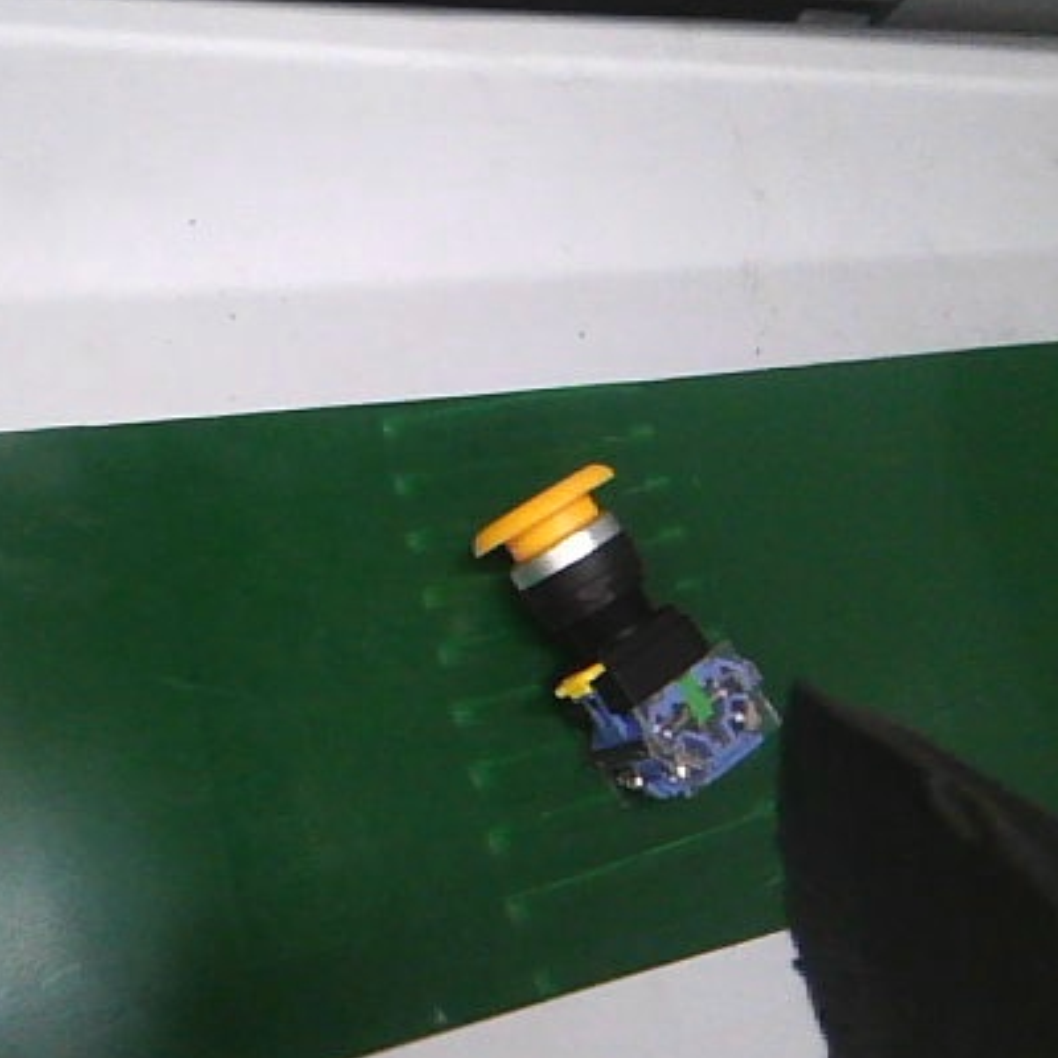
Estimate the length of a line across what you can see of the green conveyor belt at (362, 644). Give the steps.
True size ≈ 14.7 cm
Edges: (343, 410), (396, 1043)
Size in pixels = √((396 - 343)² + (1043 - 410)²) = 635 px
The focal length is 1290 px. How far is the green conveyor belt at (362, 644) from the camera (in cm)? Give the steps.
Distance = focal length · true size / size in pixels = 1290 · 14.7 / 635 = 29.9 cm
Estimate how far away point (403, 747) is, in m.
0.300
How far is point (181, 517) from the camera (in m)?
0.304
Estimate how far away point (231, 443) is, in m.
0.315
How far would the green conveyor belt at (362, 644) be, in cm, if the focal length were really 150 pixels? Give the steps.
Distance = focal length · true size / size in pixels = 150 · 14.7 / 635 = 3.5 cm
